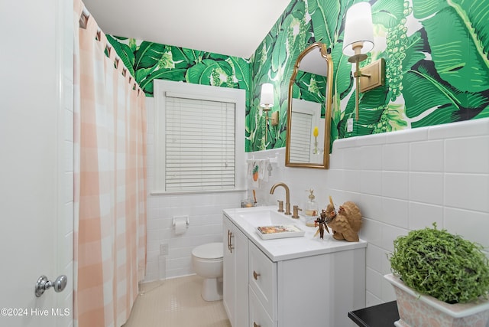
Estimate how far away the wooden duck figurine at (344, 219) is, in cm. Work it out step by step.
Opposite edges: (347, 201), (347, 241)
Real span: about 19.8 cm
Span in pixels = 241 - 201 = 40 px
Focal length: about 200 px
Depth = focal length * real span / span in pixels = 200 * 19.8 / 40 = 99.0 cm
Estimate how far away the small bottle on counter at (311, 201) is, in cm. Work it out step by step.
Opposite edges: (310, 188), (310, 216)
Real span: about 18.5 cm
Span in pixels = 216 - 188 = 28 px
Depth = focal length * real span / span in pixels = 200 * 18.5 / 28 = 132.1 cm
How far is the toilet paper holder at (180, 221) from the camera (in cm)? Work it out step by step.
Opposite edges: (172, 221), (189, 220)
Real span: about 19.1 cm
Span in pixels = sqrt((189 - 172)^2 + (221 - 220)^2) = 17 px
Depth = focal length * real span / span in pixels = 200 * 19.1 / 17 = 224.7 cm
